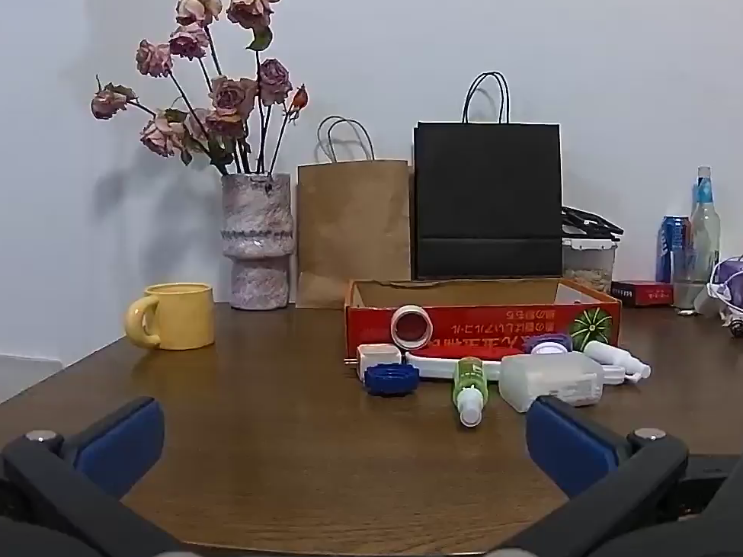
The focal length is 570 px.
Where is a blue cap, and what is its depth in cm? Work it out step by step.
Pixel: (381, 379)
Edges: (363, 380), (419, 380)
Span in pixels = 419 - 363 = 56 px
Physical span ≈ 5.5 cm
Depth = focal length * physical span / span in pixels = 570 * 5.5 / 56 = 56.0 cm
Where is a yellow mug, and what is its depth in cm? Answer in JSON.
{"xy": [174, 317], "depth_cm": 71.7}
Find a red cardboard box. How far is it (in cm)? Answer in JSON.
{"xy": [487, 314], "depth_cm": 63.0}
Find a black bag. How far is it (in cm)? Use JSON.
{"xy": [487, 183], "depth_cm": 95.0}
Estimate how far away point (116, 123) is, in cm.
111.2
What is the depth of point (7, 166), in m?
1.15
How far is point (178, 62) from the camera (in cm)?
108.1
